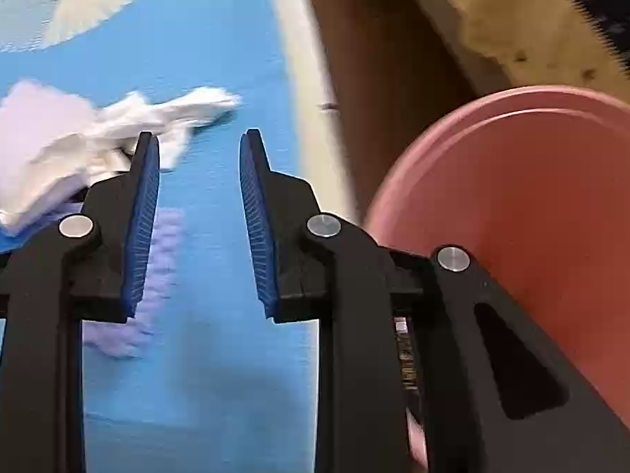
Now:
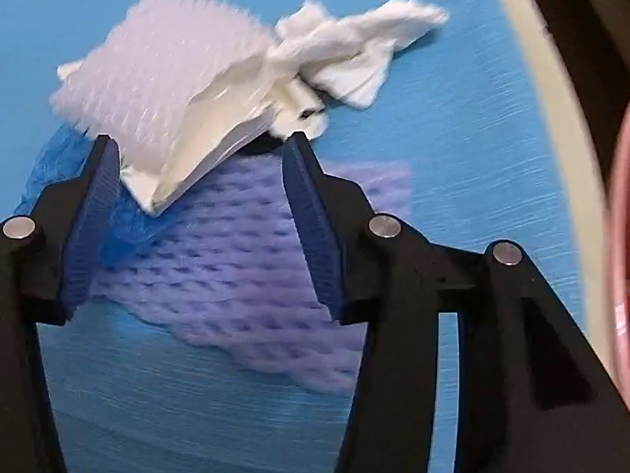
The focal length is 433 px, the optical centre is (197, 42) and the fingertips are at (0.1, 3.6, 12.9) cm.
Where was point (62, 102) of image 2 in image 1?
out of view
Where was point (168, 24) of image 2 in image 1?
[21, 115]
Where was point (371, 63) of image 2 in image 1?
[175, 138]
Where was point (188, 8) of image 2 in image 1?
[37, 102]
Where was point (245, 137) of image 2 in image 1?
[71, 189]
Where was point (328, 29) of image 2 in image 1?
[136, 114]
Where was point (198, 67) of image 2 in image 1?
[35, 144]
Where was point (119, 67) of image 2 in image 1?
out of view
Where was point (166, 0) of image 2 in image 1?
[27, 93]
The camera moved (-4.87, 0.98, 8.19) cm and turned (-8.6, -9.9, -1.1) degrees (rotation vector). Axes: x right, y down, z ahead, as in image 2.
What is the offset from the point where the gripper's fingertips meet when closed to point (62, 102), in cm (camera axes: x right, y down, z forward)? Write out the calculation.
Same point in image 1: out of view, so can't triangulate
Depth ~ 16.2 cm
Right of the camera ~ -5.3 cm
Down from the camera ~ 2.4 cm
From the fingertips = (right, down, depth) - fingertips = (-5.3, 2.4, 16.2) - (0.1, 3.6, 12.9) = (-5.4, -1.2, 3.3) cm
Between the fingers? no
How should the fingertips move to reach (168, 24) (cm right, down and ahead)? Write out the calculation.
Same point in image 1: (21, 115)
Lens distortion: too large to triangulate
Depth ~ 18.0 cm
Right of the camera = (x - centre x) * depth / focal length = (168 - 197) * 18.0 / 433 = -1.2 cm
Down from the camera = (y - centre y) * depth / focal length = (24 - 42) * 18.0 / 433 = -0.7 cm
From the fingertips = (right, down, depth) - fingertips = (-1.2, -0.7, 18.0) - (0.1, 3.6, 12.9) = (-1.3, -4.3, 5.1) cm
Between the fingers? no
